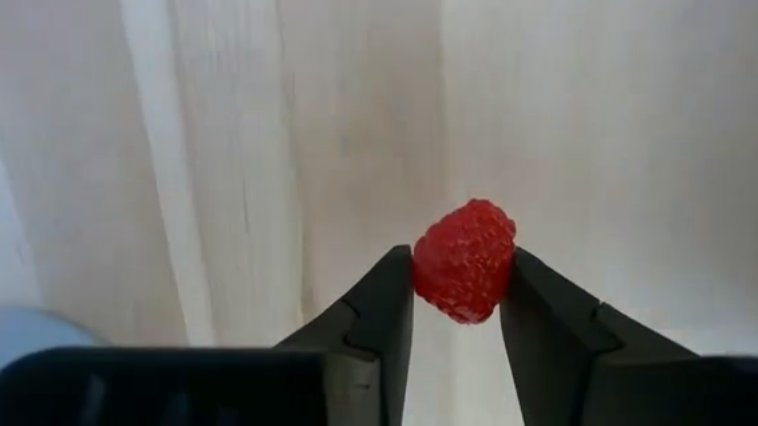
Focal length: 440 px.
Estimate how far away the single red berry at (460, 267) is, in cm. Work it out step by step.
True size ≈ 2.4 cm
Endpoints: (433, 306), (502, 210)
Size in the image = √((502 − 433)² + (306 − 210)²) = 118 px
Depth = focal length × true size / size in the image = 440 × 2.4 / 118 = 8.9 cm
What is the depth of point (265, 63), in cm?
11.6
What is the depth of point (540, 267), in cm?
9.0
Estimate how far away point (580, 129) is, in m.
0.121
